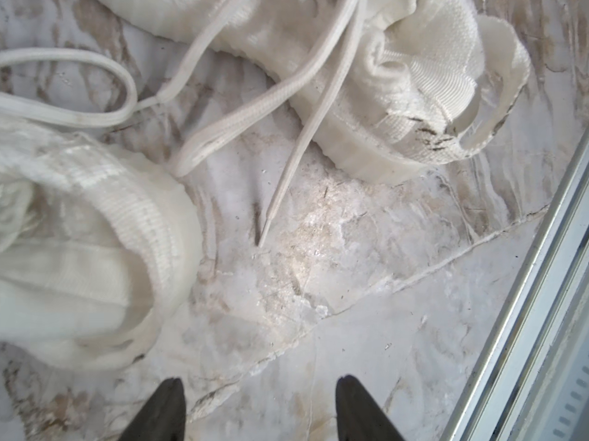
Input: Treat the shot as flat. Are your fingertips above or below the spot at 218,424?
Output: above
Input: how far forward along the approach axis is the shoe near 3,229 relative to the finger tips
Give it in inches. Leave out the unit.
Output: 0.5
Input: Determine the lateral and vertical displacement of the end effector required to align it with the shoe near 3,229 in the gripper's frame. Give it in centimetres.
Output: left 7.0, then up 4.7
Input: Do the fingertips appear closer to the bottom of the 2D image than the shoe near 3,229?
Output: yes
